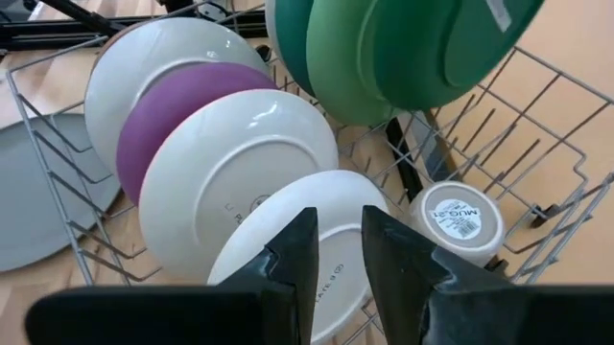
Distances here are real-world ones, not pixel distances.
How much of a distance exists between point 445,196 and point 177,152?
273 millimetres

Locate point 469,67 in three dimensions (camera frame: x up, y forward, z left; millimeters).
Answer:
(101, 301, -163)

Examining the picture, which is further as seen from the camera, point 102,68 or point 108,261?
point 108,261

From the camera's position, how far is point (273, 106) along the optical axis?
0.274 metres

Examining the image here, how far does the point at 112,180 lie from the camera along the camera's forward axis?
477mm

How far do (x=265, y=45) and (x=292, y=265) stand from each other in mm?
593

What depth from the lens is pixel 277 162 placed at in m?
0.285

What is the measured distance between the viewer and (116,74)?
0.293 meters

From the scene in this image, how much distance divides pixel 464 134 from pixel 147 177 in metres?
0.495

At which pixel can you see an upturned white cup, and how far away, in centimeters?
[454,219], 31.9 centimeters

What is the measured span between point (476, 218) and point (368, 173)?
0.185m

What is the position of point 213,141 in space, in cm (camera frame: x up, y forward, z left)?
(2.4, 24.9, 7.1)

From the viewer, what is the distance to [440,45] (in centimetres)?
26.7

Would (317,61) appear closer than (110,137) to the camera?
No

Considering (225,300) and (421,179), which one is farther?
(421,179)

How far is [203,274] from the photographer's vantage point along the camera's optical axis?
293mm

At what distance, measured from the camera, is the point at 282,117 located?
10.99 inches

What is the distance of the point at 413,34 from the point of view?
0.860 feet
